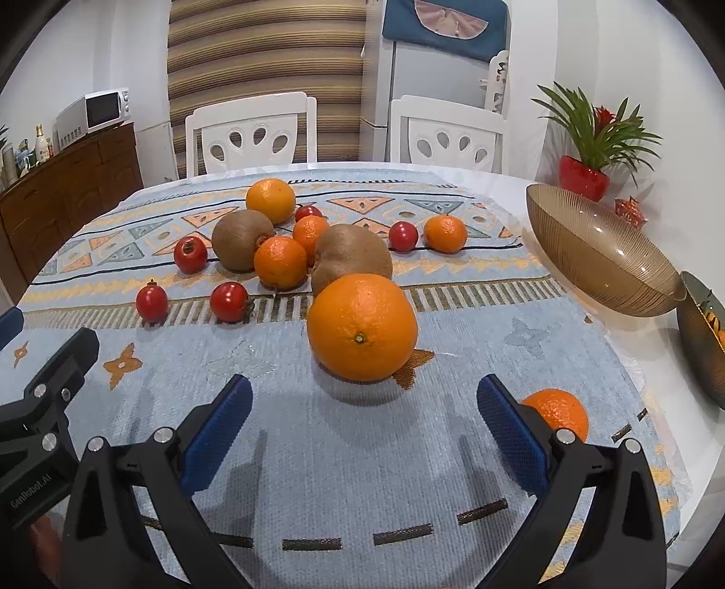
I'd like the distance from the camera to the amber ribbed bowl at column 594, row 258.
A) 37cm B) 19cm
B
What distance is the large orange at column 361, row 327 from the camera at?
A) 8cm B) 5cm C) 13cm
C
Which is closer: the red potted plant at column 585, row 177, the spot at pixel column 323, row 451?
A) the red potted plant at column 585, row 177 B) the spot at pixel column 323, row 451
B
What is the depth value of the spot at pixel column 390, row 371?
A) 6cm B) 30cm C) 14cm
C
